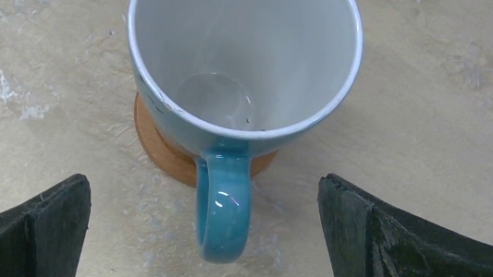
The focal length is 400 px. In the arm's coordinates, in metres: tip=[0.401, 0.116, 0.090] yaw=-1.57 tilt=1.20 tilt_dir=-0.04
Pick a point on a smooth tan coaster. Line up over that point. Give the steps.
Smooth tan coaster: pixel (175, 162)
Where the gripper would land: (203, 182)
Offset right in the image ≈ -0.009 m
Offset up in the image ≈ 0.026 m
Image right, in the arm's axes = (cos(yaw), sin(yaw)) = (cos(-1.57), sin(-1.57)) = (0.001, -1.000)
Image up, in the arm's axes = (-sin(yaw), cos(yaw)) = (1.000, 0.001)
Move = offset right × image right + offset up × image up = -0.009 × (0.001, -1.000) + 0.026 × (1.000, 0.001) = (0.026, 0.009) m
New position = tip + move = (0.401, 0.116) + (0.026, 0.009) = (0.427, 0.125) m
Length of the move = √(0.026² + 0.009²) = 0.028 m
Lined up before the move (within 0.02 m)? 0.028 ≥ 0.02, so no
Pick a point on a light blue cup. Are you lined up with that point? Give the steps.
Light blue cup: pixel (245, 21)
Where the gripper would land: (203, 182)
Offset right in the image ≈ 0.020 m
Offset up in the image ≈ 0.078 m
Image right, in the arm's axes = (cos(yaw), sin(yaw)) = (cos(-1.57), sin(-1.57)) = (0.001, -1.000)
Image up, in the arm's axes = (-sin(yaw), cos(yaw)) = (1.000, 0.001)
Move = offset right × image right + offset up × image up = 0.020 × (0.001, -1.000) + 0.078 × (1.000, 0.001) = (0.078, -0.020) m
New position = tip + move = (0.401, 0.116) + (0.078, -0.020) = (0.479, 0.096) m
Length of the move = √(0.078² + (-0.020)²) = 0.081 m
Lined up (within 0.02 m)? 0.081 ≥ 0.02, so no
